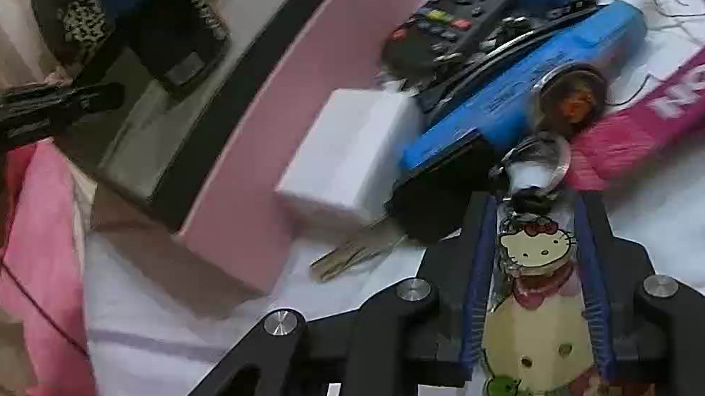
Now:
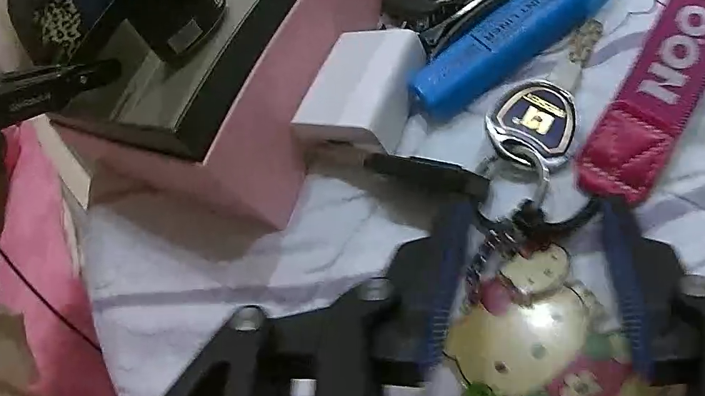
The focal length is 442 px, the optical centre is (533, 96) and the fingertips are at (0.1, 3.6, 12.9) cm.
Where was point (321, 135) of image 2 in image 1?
[305, 207]
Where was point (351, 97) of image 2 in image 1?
[339, 168]
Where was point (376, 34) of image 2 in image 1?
[370, 95]
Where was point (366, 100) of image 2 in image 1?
[354, 174]
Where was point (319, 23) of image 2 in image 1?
[316, 70]
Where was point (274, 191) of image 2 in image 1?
[259, 257]
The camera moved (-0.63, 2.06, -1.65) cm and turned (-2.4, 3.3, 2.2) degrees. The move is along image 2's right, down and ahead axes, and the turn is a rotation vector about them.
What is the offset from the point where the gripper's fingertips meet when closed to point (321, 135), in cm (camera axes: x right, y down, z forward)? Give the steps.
Match in image 1: (305, 207)
Lens distortion: too large to triangulate
Depth by eye ≈ 14.6 cm
Right of the camera ≈ -7.7 cm
Down from the camera ≈ 1.4 cm
Offset = (right, down, depth) - fingertips = (-7.7, 1.4, 14.6) - (0.1, 3.6, 12.9) = (-7.8, -2.2, 1.7) cm
If I closed now, would that point be between the fingertips? no
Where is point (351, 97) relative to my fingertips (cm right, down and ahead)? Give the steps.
Match in image 1: (339, 168)
Lens distortion: too large to triangulate
Depth by eye ≈ 14.8 cm
Right of the camera ≈ -6.5 cm
Down from the camera ≈ 0.0 cm
Offset = (right, down, depth) - fingertips = (-6.5, 0.0, 14.8) - (0.1, 3.6, 12.9) = (-6.6, -3.6, 1.9) cm
If I closed now, would that point be between the fingertips? no
